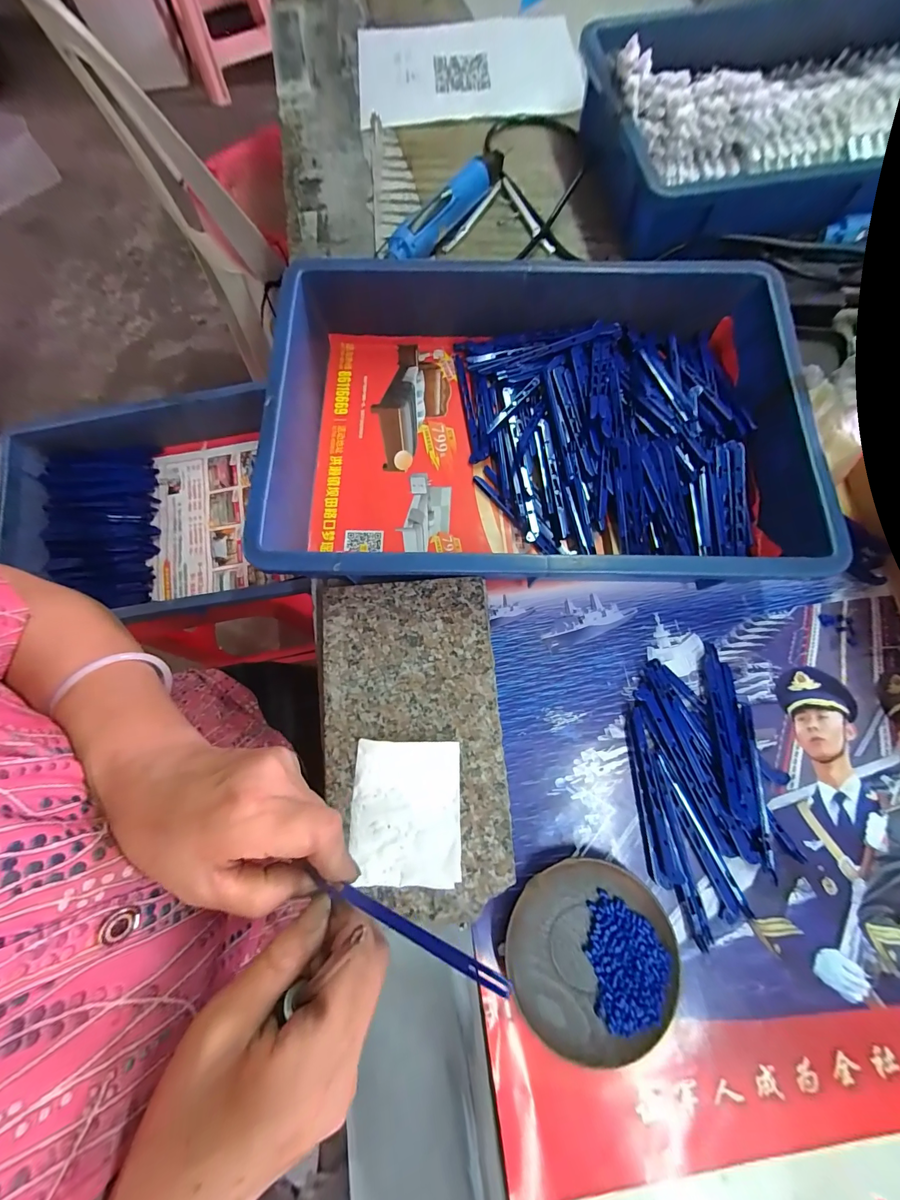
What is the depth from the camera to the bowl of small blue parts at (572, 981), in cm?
26.7
